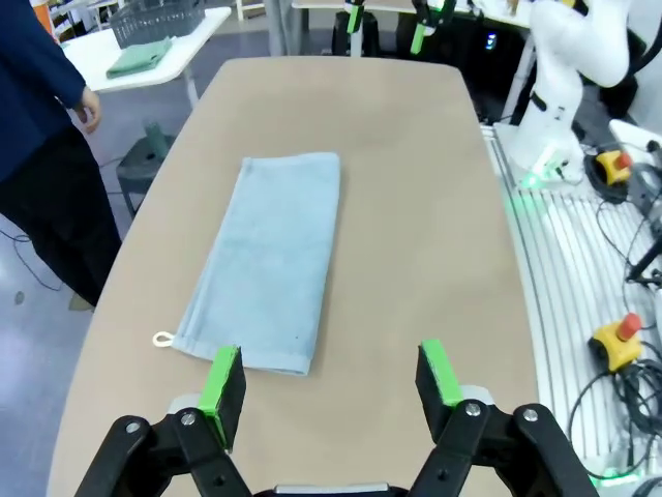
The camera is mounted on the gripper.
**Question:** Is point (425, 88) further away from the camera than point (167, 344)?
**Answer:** Yes.

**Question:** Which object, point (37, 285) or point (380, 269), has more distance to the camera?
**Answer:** Point (37, 285).

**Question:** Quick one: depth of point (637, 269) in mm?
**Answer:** 564 mm.

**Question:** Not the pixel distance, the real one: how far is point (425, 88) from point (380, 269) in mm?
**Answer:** 499 mm.

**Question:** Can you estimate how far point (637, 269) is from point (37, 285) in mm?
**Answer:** 2301 mm.

